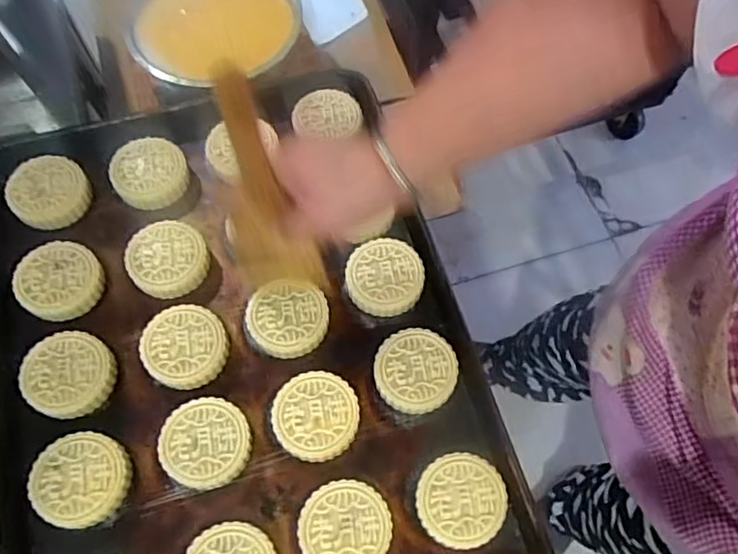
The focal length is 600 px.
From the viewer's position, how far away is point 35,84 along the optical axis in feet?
2.308

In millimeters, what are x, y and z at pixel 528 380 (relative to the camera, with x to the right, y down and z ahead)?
(296, 192, 1105)

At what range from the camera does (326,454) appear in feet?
1.627

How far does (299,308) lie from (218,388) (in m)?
0.100

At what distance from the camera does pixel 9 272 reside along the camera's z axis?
55.7 cm

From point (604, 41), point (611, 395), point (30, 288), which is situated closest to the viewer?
point (604, 41)

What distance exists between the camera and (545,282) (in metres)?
1.361

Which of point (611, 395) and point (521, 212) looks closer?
point (611, 395)

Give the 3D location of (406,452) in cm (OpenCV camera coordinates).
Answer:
(3.3, 15.0, 51.5)

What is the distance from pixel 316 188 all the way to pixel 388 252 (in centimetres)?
13.5

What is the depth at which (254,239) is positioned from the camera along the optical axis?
0.498m

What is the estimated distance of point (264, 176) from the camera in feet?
1.431

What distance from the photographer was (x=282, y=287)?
544mm

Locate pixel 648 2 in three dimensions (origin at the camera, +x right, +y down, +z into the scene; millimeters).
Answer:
(170, -167, 361)

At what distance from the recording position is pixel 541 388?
3.635 ft

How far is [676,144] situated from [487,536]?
1.306m

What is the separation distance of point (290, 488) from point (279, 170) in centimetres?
26.0

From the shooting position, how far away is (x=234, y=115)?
1.323ft

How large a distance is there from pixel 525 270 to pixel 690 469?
833 millimetres

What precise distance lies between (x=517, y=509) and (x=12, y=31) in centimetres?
75.7

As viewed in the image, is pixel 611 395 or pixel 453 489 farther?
pixel 611 395

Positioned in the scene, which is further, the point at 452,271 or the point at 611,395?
the point at 452,271

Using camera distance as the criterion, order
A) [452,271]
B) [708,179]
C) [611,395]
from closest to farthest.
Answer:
1. [611,395]
2. [452,271]
3. [708,179]
